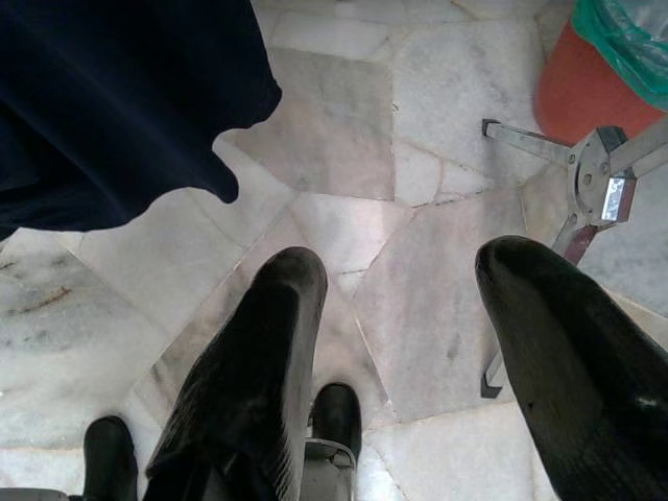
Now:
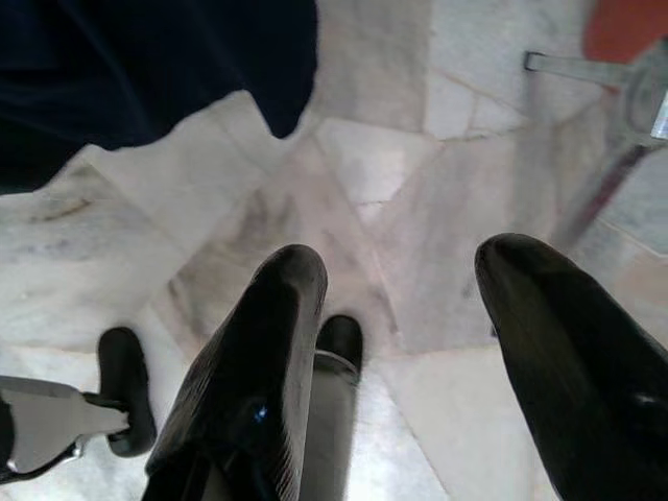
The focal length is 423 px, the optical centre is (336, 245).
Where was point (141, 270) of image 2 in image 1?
[124, 357]
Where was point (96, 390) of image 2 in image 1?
[80, 491]
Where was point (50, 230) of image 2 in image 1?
[29, 321]
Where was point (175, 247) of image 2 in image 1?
[158, 330]
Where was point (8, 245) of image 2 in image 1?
out of view
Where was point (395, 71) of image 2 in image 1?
[363, 145]
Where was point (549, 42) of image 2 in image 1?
[504, 109]
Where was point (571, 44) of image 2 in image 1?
[524, 110]
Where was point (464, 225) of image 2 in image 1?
[443, 287]
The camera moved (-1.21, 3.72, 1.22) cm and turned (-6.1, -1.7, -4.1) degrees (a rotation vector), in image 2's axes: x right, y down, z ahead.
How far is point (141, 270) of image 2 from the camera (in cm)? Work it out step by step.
Match in image 1: (124, 357)
Lens distortion: small
Without the rotation = (124, 357) rotated by (6.1, 1.7, 4.1) degrees = (138, 294)
Parallax in y = 294 - 270 = 24 px
Pixels from centre = 294 - 245 = 49 px
Depth = (focal length × move down - pixels from centre × move ahead) / parallax = (423 × 3.72 - 49 × 1.22) / 24 = (1573.56 - 59.78) / 24 = 1513.78 / 24 = 63.1 cm
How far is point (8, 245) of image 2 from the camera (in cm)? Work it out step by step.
Match in image 1: out of view, so can't triangulate
Estimated depth ≈ 62.7 cm
